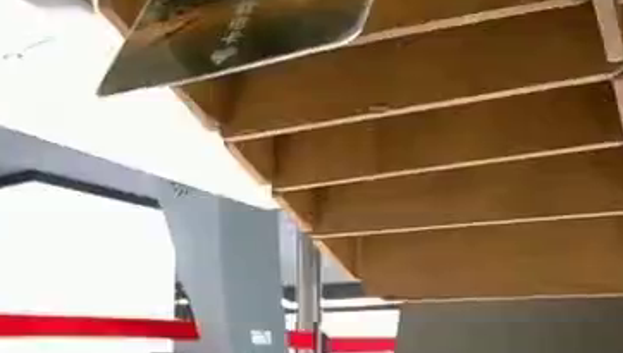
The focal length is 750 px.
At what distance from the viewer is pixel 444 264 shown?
0.778 ft

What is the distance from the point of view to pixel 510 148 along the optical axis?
185 millimetres

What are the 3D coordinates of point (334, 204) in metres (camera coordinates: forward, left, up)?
(0.231, -0.007, -0.009)

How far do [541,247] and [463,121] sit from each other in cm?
5.6

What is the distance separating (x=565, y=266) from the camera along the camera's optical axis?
0.220m

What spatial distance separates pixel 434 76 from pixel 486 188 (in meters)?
0.049

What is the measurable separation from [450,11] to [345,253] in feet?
0.363

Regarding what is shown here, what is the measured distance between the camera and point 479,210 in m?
0.208

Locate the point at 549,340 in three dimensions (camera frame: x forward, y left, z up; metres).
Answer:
(0.307, -0.101, -0.069)

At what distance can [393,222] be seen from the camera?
8.68 inches

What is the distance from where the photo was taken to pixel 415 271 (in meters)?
0.241

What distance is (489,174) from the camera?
0.686 feet

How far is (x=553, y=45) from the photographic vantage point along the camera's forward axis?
16.1 centimetres

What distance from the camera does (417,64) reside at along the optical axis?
176mm

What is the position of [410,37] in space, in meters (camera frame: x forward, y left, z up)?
(0.178, -0.023, 0.032)
